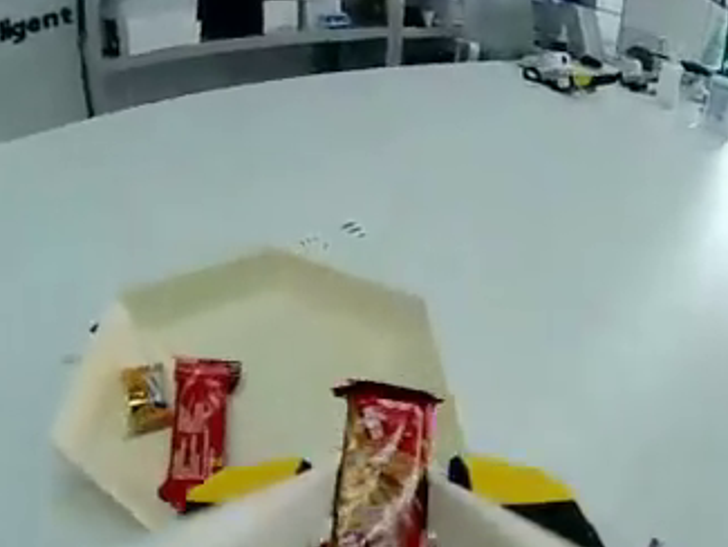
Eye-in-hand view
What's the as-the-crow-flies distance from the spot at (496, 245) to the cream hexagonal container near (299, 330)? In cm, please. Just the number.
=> 19.6
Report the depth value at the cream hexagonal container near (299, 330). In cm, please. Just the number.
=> 28.7
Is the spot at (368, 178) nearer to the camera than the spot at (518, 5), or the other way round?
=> spot at (368, 178)
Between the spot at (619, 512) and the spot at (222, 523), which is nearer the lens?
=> spot at (222, 523)
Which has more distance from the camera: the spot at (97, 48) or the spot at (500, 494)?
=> spot at (97, 48)
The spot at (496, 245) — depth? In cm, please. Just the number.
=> 39.4
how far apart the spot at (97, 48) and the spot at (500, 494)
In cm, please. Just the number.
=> 186.3
